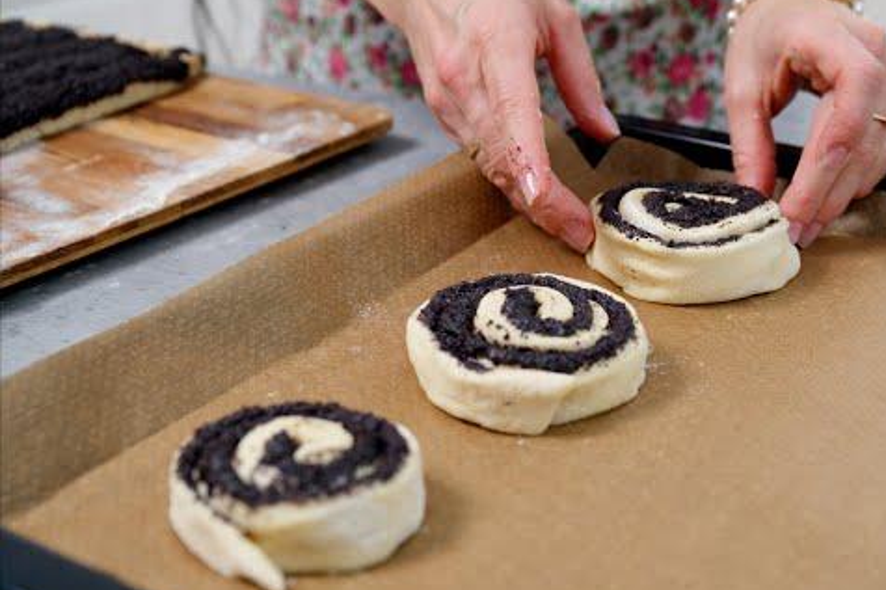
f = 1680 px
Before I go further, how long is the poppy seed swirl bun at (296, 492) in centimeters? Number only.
8.5

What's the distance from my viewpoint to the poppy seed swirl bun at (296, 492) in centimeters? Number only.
55.9

